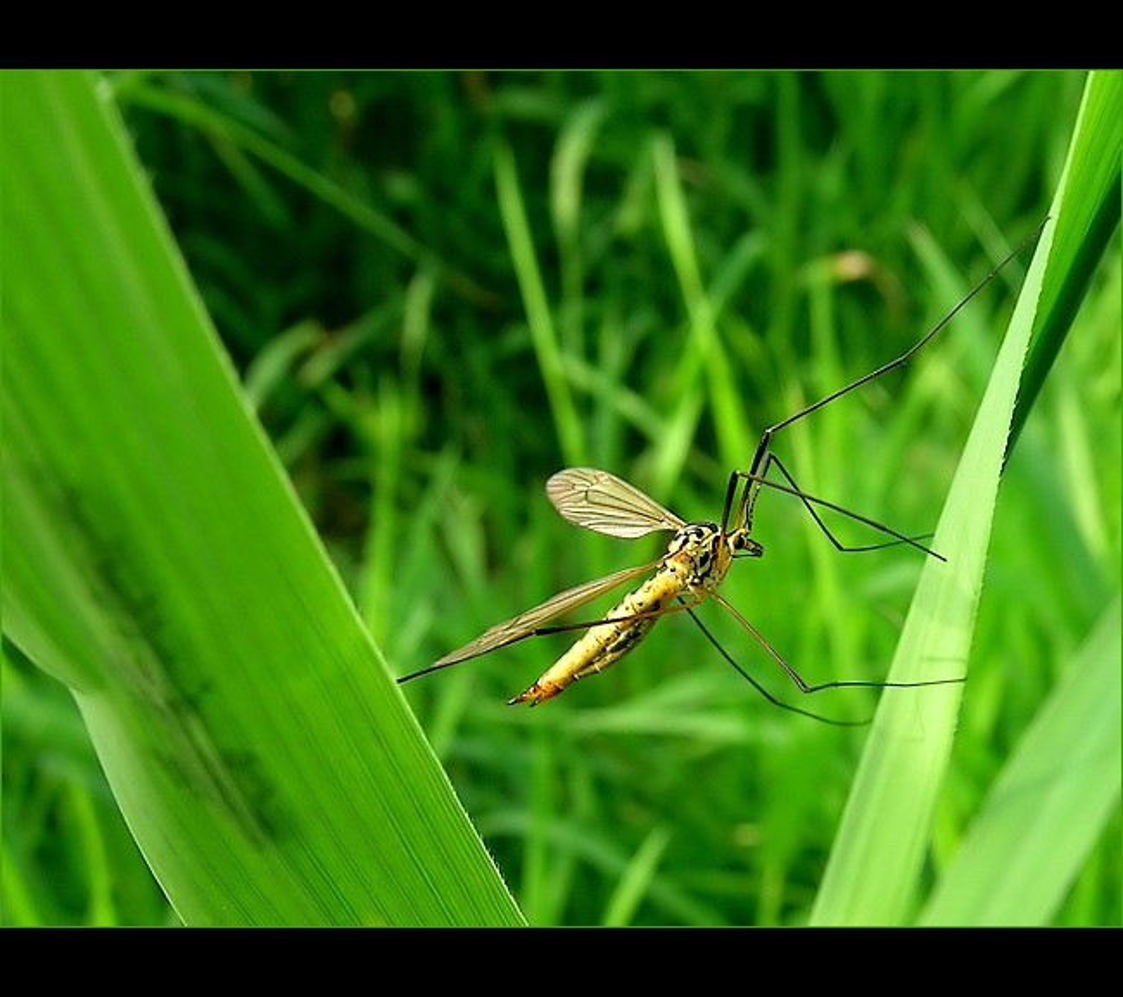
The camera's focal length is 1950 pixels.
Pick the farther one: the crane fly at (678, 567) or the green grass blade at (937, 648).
the crane fly

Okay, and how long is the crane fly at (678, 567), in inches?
2.1in

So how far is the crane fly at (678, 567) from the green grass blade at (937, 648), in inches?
1.3in

